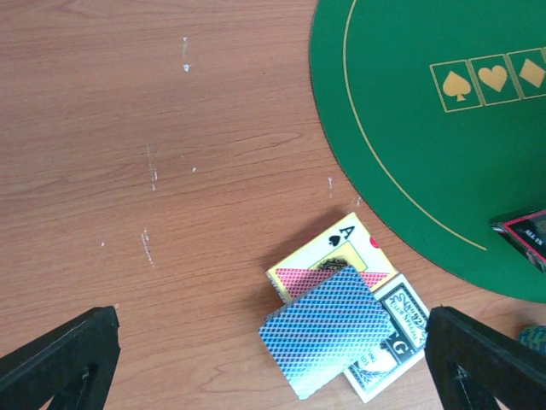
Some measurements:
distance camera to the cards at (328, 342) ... 25.4 centimetres
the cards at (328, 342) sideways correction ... right by 4.4 centimetres
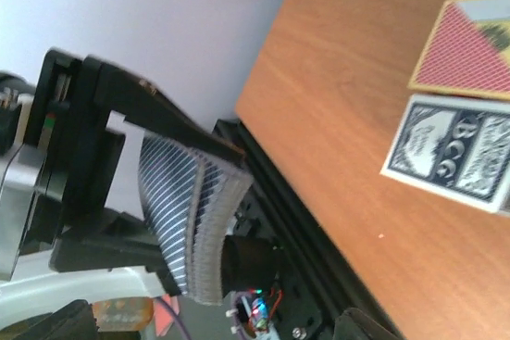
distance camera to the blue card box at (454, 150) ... 23.8 centimetres
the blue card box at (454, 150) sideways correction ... right by 15.6 centimetres
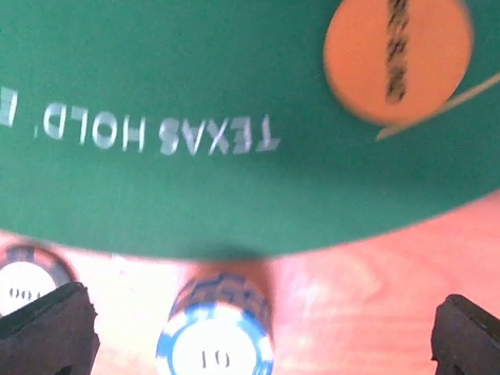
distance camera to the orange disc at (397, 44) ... 13.8 centimetres
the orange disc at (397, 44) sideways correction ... right by 4.3 centimetres
